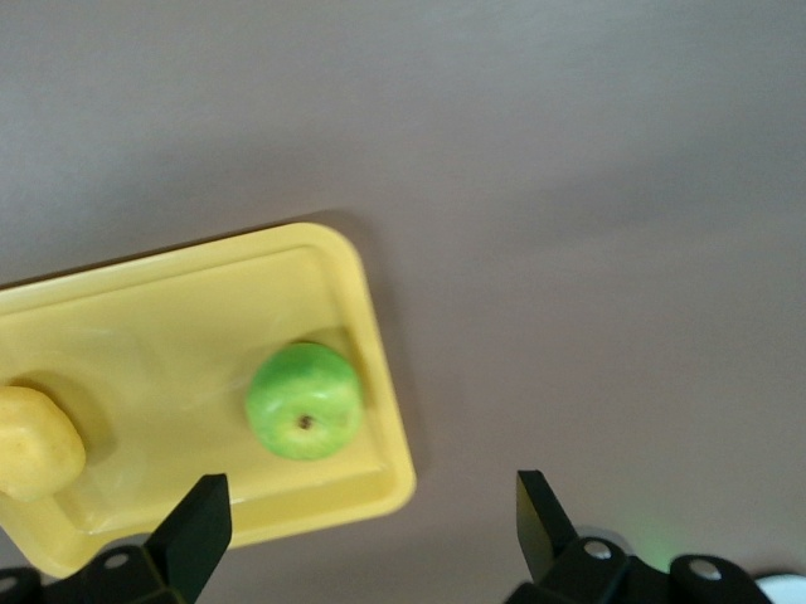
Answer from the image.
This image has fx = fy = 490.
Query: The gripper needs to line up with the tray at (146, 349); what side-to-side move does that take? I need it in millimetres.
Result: left by 183 millimetres
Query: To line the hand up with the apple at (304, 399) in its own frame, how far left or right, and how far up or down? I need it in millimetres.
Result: left by 55 millimetres, down by 22 millimetres
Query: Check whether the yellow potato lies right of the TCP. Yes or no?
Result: no
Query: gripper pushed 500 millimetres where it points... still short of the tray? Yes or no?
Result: no
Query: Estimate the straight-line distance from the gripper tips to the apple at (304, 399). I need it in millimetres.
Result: about 168 millimetres
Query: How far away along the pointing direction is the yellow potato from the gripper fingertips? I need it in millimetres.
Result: about 174 millimetres
